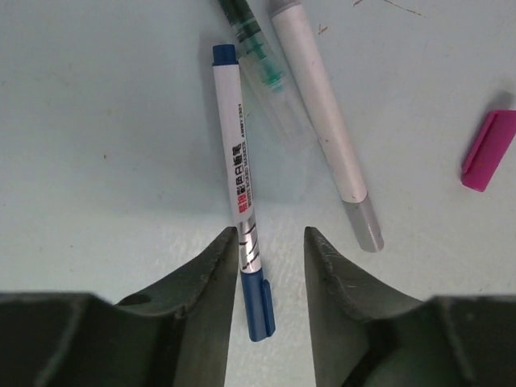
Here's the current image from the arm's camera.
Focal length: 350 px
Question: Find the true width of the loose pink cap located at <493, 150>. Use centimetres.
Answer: 1.6 centimetres

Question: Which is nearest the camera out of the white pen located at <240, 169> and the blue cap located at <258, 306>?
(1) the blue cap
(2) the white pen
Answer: (2)

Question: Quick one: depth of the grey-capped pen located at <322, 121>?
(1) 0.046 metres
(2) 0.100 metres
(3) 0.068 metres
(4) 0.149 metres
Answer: (4)

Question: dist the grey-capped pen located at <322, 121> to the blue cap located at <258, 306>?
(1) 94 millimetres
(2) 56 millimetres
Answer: (1)

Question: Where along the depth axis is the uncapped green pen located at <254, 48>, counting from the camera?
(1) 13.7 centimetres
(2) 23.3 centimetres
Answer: (1)

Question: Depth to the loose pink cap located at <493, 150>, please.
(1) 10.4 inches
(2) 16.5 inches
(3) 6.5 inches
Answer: (3)

